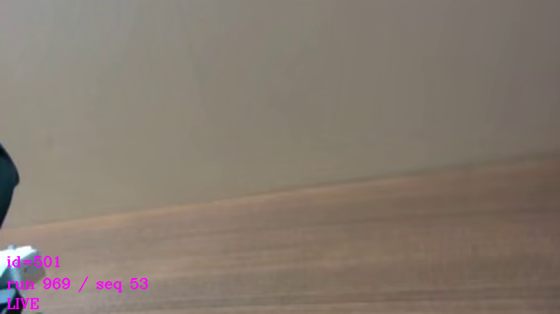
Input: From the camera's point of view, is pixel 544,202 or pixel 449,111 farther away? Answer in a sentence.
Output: As for pixel 449,111 and pixel 544,202, the farther away is pixel 449,111.
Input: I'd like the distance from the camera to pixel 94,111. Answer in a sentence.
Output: The distance from the camera to pixel 94,111 is 65.1cm.
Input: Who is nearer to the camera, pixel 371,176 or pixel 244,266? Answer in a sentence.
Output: Looking at pixel 371,176 and pixel 244,266, the camera sits closer to pixel 244,266.
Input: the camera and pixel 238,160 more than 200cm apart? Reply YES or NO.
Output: NO
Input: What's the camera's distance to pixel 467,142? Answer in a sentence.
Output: From the lens, pixel 467,142 is about 59.3cm away.
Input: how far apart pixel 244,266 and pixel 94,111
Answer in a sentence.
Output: The real-world distance between pixel 244,266 and pixel 94,111 is approximately 30.2cm.
